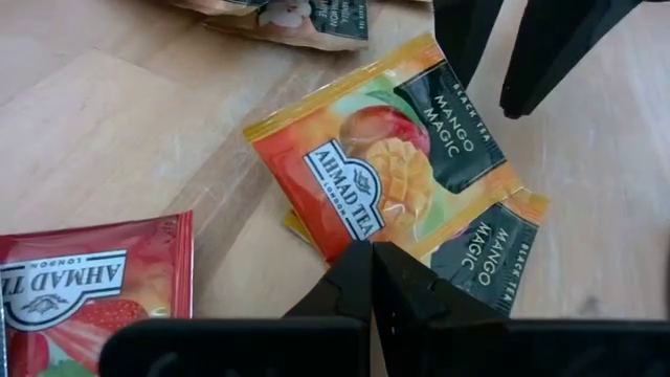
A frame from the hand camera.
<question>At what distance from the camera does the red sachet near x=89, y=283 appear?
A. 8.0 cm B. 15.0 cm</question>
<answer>A</answer>
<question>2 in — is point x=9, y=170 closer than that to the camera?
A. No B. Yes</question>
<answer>A</answer>
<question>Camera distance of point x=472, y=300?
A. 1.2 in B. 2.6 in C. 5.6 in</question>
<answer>B</answer>
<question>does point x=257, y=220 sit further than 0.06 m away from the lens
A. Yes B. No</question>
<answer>A</answer>
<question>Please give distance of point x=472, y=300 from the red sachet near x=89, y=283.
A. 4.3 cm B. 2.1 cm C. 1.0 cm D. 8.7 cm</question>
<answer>D</answer>
